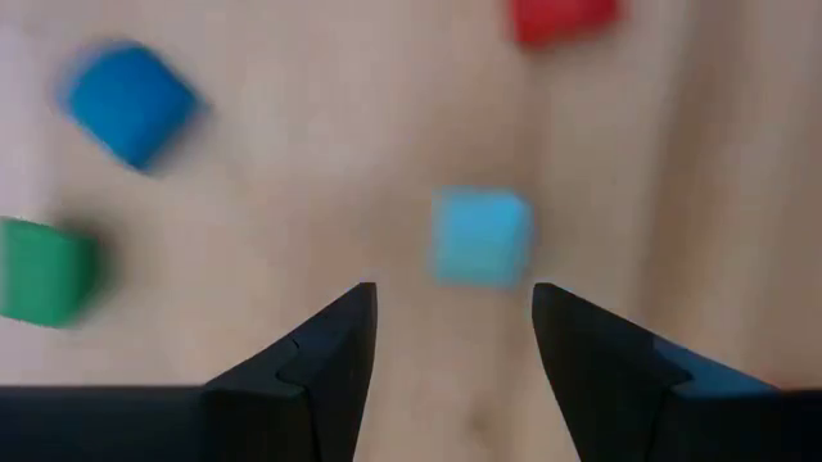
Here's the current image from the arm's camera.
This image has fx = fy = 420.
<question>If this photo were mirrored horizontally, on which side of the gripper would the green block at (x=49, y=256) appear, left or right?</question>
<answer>Right</answer>
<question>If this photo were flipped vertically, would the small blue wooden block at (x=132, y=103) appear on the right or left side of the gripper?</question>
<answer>Left</answer>
